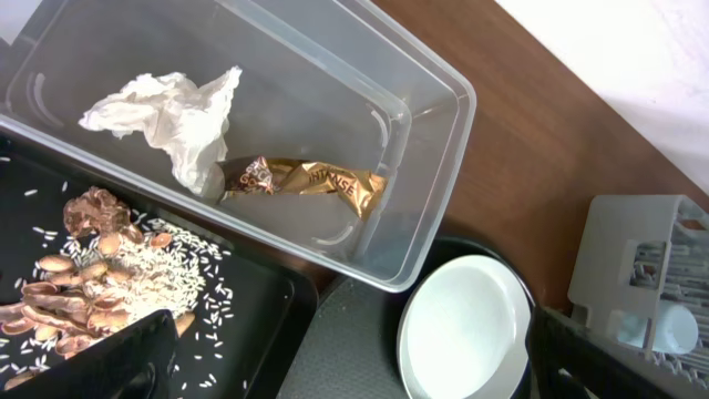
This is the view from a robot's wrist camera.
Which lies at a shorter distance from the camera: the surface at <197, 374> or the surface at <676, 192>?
the surface at <197, 374>

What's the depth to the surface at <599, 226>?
approximately 20.1 inches

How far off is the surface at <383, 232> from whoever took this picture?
approximately 13.4 inches

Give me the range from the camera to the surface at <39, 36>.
approximately 10.4 inches

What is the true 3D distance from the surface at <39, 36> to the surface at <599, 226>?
approximately 25.7 inches

